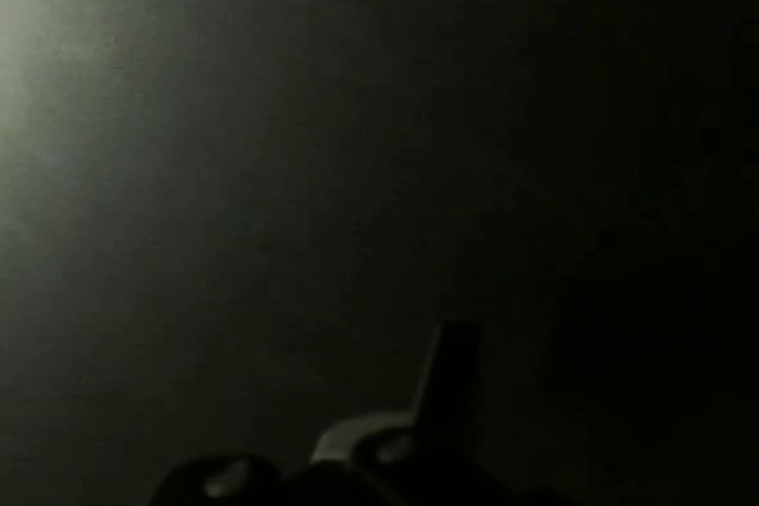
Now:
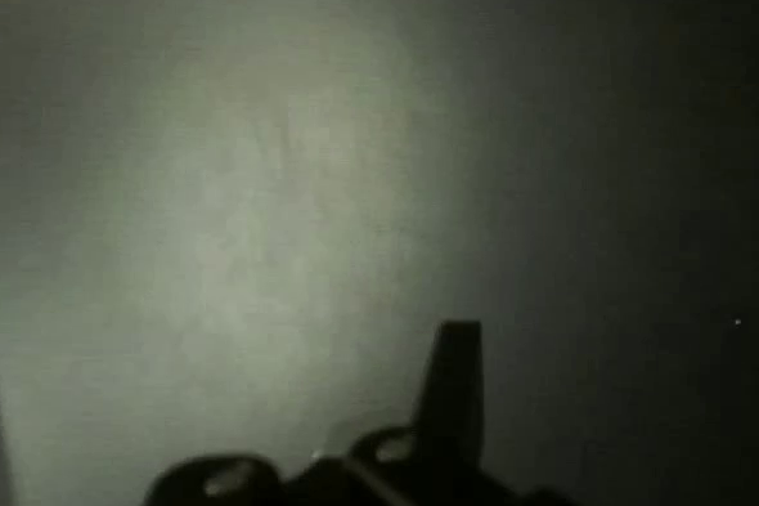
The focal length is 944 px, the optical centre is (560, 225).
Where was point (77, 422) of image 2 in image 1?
out of view
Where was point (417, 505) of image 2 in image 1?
on the gripper
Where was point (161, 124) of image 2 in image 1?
out of view
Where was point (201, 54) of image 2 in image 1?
out of view
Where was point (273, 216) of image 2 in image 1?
out of view
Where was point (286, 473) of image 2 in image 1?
on the gripper
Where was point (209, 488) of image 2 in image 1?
on the gripper
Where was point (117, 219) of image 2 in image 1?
out of view
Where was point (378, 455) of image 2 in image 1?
on the gripper
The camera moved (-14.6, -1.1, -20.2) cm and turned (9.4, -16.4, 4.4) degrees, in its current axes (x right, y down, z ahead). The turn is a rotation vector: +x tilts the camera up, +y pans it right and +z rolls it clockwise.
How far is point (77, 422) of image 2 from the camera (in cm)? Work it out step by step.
Same point in image 1: out of view, so can't triangulate
Depth ≈ 52.1 cm
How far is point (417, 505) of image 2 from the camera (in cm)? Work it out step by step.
Same point in image 1: it moves with the camera, so can't triangulate
Depth ≈ 10.5 cm
